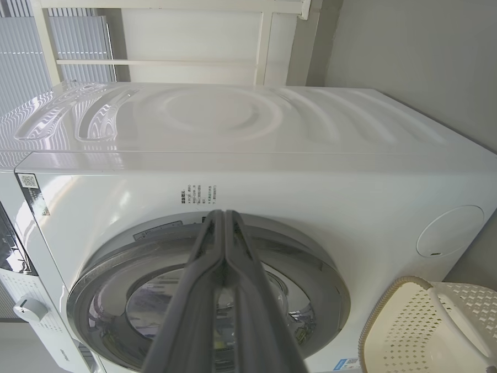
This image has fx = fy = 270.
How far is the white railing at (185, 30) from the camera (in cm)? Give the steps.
Physical span: about 75.3 cm
Opposite edges: (37, 30), (270, 30)
Apparent span = 270 - 37 = 233 px
Distance from the camera = focal length * physical span / apparent span = 270 * 75.3 / 233 = 87.3 cm
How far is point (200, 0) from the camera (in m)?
0.860
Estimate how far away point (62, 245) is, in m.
0.371
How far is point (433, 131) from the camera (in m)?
0.411
